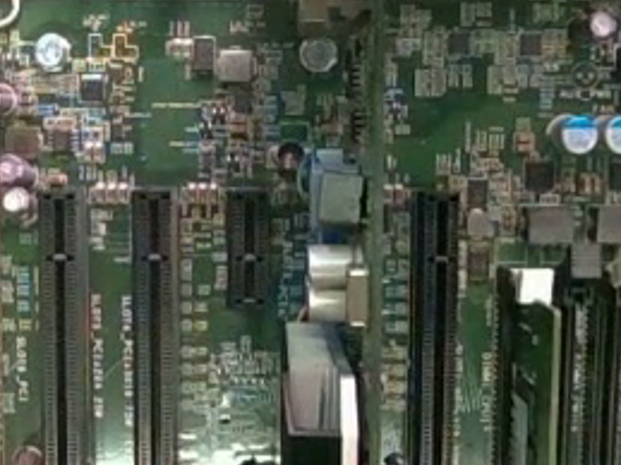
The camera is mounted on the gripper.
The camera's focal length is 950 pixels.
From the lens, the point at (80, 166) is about 20.7 centimeters away.
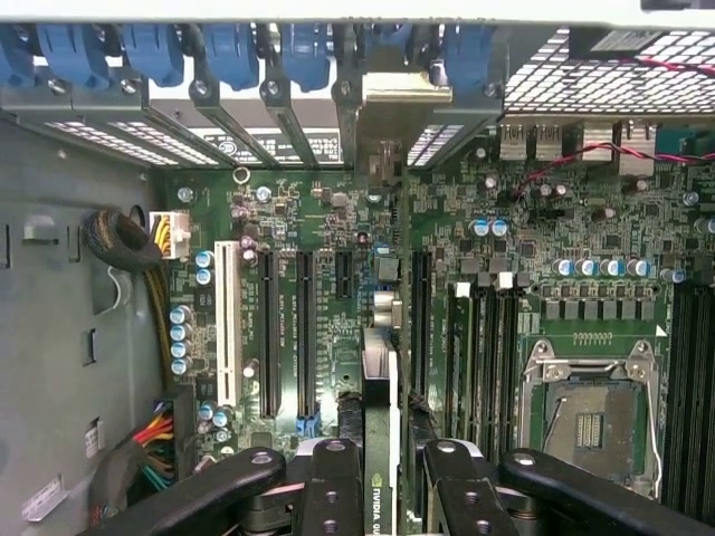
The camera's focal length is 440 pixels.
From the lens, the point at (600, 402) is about 24.1 centimeters away.
